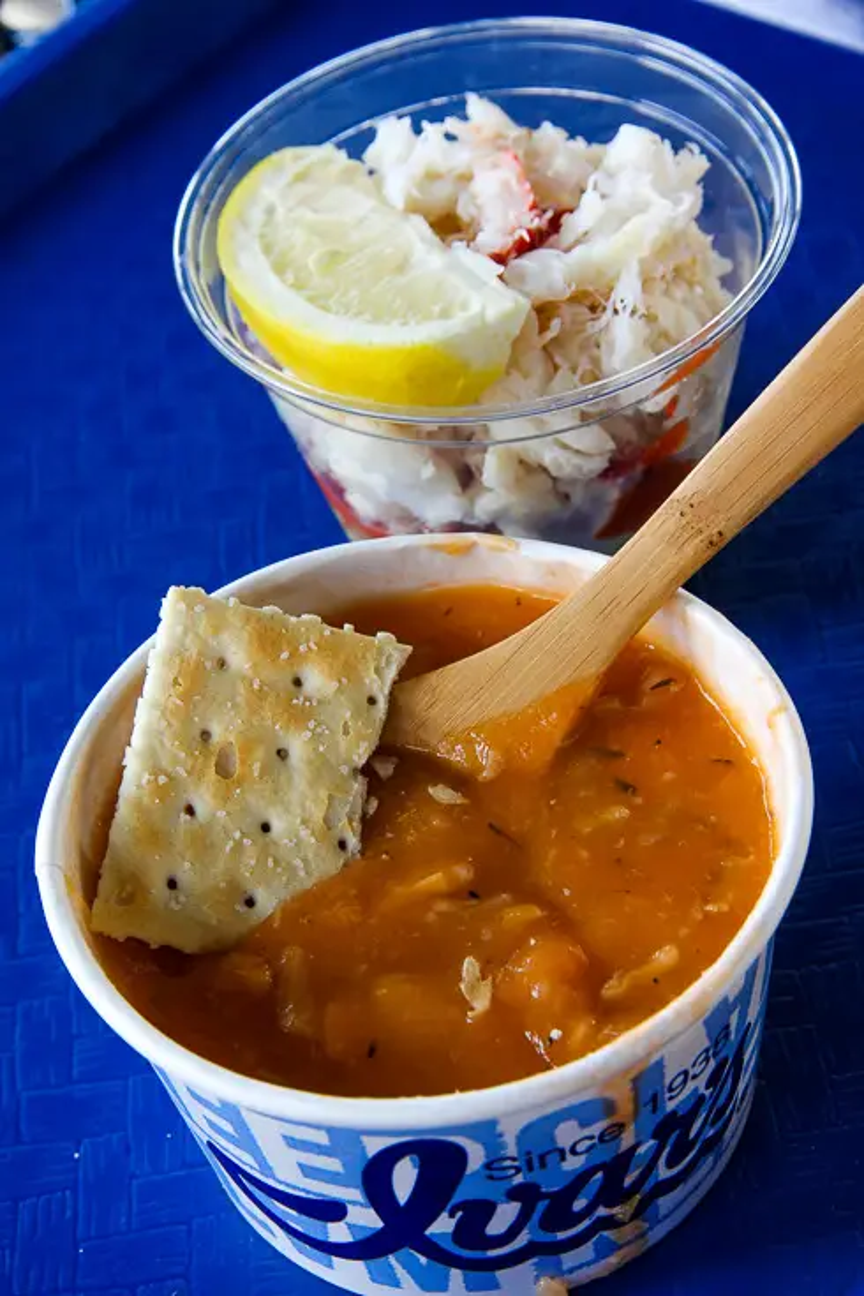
- Need depth of the cup rim seen at (459, 1101) from the camera. [cm] Roughly is fine.
= 26
- I need the width of the clear plastic cup seen at (519, 436). [cm] Roughly is fine.
= 9
- I'd like to know the width of the cup rim seen at (459, 1101). [cm] Roughly is fine.
= 9
